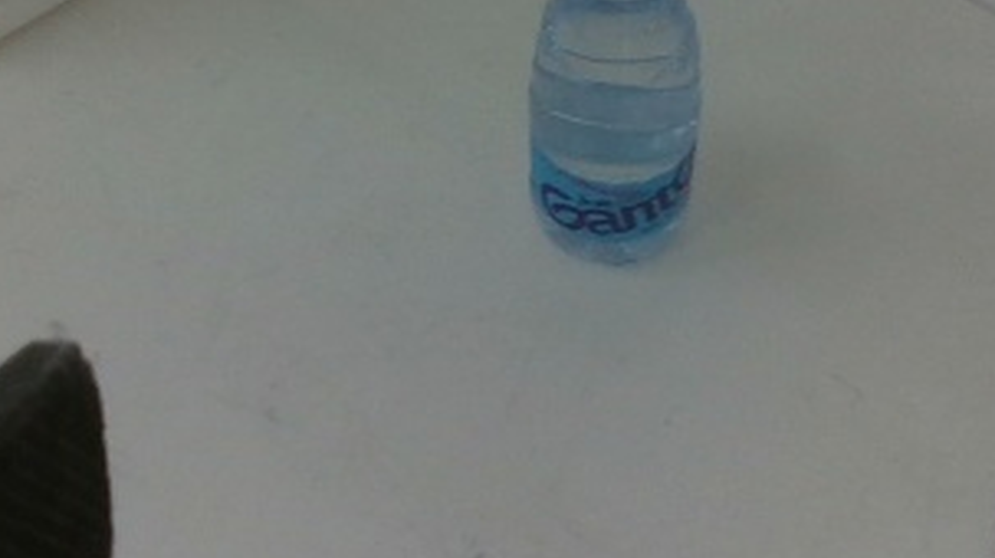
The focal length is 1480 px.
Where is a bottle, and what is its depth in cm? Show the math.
Location: (615, 64)
Edges: (533, 78), (697, 78)
Span in the image = 697 - 533 = 164 px
True span ~ 5.9 cm
Depth = focal length * true span / span in the image = 1480 * 5.9 / 164 = 53.2 cm
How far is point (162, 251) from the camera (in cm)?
59.5
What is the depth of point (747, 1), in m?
0.689
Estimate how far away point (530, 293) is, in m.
0.581
